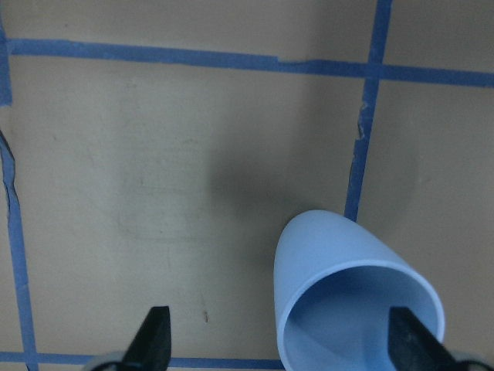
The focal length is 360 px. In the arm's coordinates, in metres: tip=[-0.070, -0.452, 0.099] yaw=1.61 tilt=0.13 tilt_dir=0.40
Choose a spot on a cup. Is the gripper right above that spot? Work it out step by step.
Cup: pixel (319, 318)
Going straight down, the gripper lands at: (260, 231)
Offset right in the image ≈ 0.034 m
Offset up in the image ≈ -0.043 m
Image right, in the arm's axes = (cos(yaw), sin(yaw)) = (cos(1.61), sin(1.61)) = (-0.039, 0.999)
Image up, in the arm's axes = (-sin(yaw), cos(yaw)) = (-0.999, -0.039)
Move = offset right × image right + offset up × image up = 0.034 × (-0.039, 0.999) + (-0.043) × (-0.999, -0.039) = (0.042, 0.036) m
Goal = tip + move = (-0.070, -0.452) + (0.042, 0.036) = (-0.028, -0.416) m
Distance to move = √(0.042² + 0.036²) = 0.055 m
Lined up (within 0.02 m)? 0.055 ≥ 0.02, so no
